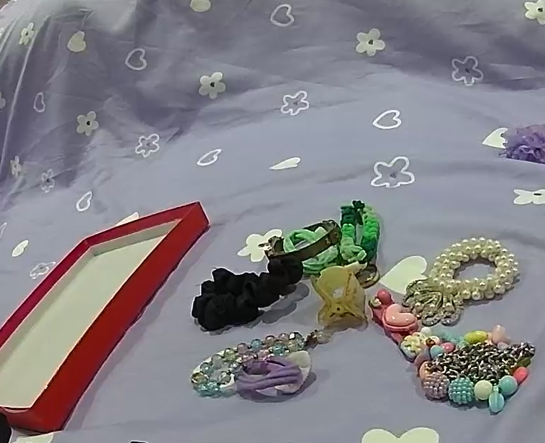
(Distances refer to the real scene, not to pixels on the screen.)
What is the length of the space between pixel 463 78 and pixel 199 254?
0.412m

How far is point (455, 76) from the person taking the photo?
1.794 feet

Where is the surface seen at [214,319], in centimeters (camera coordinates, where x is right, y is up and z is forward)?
(-4.2, -6.9, 31.2)

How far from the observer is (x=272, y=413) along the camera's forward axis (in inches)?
8.66

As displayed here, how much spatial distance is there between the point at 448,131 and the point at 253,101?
299 millimetres

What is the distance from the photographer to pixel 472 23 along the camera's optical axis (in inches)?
20.18

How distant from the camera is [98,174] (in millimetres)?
707

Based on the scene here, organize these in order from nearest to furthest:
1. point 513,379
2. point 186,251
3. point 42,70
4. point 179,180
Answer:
point 513,379 < point 186,251 < point 179,180 < point 42,70

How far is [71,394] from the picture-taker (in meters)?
0.286

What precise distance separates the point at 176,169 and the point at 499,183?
44.2cm

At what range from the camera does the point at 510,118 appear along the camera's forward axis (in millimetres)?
466

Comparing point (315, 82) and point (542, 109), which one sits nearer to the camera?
point (542, 109)

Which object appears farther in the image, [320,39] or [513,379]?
[320,39]

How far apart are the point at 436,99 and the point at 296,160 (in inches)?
7.87

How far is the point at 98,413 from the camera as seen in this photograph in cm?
27.1

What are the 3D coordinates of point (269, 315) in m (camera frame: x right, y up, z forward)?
(-0.002, -0.066, 0.310)

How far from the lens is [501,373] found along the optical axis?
0.188 metres

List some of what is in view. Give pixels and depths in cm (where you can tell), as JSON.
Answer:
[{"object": "green ties", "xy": [352, 240]}, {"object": "pearl bracelet", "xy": [474, 262]}, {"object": "purple hair tie", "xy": [272, 377]}, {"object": "black scrunchie", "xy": [241, 290], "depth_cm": 32.5}, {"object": "clear bead bracelet", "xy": [220, 363]}, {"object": "purple flower", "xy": [539, 143], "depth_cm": 35.5}]
